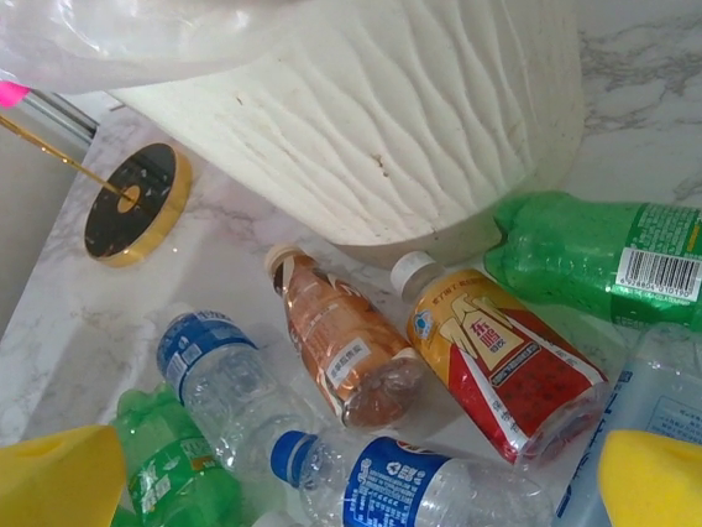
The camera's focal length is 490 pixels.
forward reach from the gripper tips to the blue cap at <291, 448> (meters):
0.146
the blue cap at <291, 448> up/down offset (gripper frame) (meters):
down by 0.146
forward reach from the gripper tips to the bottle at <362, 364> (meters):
0.140
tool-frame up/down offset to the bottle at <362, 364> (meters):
down by 0.081
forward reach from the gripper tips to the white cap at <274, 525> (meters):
0.114
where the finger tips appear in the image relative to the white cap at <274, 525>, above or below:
above
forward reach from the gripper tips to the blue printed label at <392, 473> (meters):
0.099
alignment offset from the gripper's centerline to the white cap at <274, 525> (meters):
left by 0.048; down by 0.171
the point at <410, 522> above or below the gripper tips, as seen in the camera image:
below
